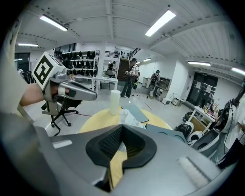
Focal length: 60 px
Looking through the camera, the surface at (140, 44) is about 7.9 feet away.
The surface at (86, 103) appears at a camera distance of 5.4 feet.
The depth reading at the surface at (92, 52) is 6.5 feet.
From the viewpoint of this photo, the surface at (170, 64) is 8.1 feet away.
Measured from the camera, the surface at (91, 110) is 4.6 feet away.
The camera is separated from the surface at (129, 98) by 8.5 feet.
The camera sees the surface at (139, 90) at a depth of 12.0 feet.
